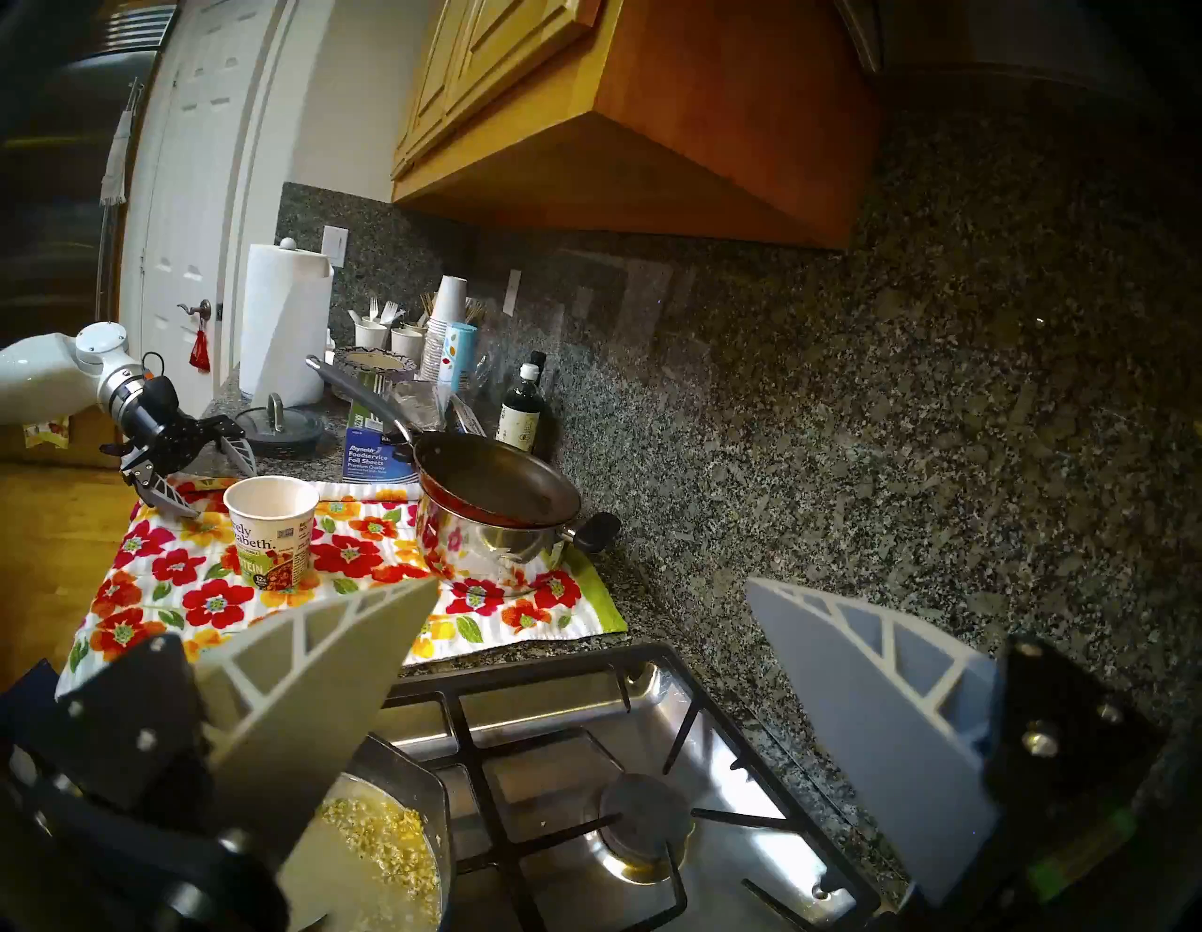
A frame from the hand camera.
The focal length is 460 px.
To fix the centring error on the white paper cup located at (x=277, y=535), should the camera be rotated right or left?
left
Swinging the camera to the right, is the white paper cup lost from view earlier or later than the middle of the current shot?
earlier
